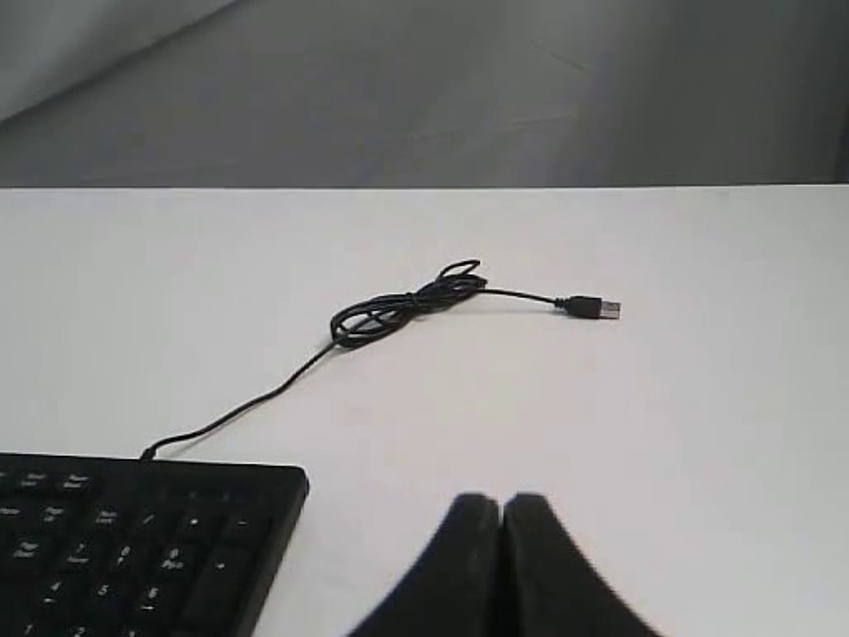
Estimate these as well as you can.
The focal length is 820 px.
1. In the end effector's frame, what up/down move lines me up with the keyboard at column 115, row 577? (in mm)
It's 101mm down in the gripper's frame.
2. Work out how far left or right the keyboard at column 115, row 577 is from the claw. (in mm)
Best guess: 134mm to the left.
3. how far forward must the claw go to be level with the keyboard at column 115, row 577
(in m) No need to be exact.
Approx. 0.15m.
